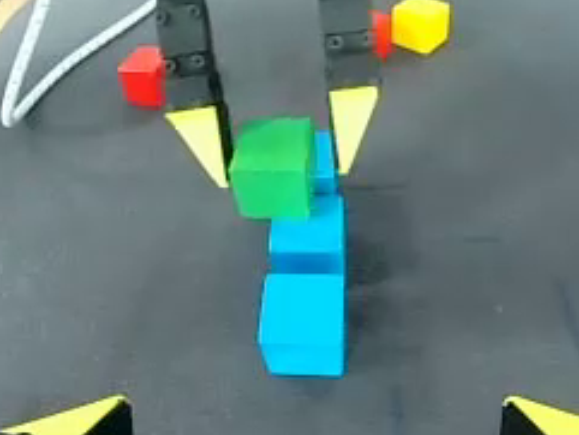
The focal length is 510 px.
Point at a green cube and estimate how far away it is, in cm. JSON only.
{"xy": [267, 167], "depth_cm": 19.1}
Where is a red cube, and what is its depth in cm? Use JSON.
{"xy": [140, 75], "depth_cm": 29.7}
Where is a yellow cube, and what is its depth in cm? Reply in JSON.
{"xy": [424, 18], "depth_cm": 32.7}
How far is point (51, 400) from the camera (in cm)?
18.9
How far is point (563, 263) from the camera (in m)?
0.226
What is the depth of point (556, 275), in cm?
22.2
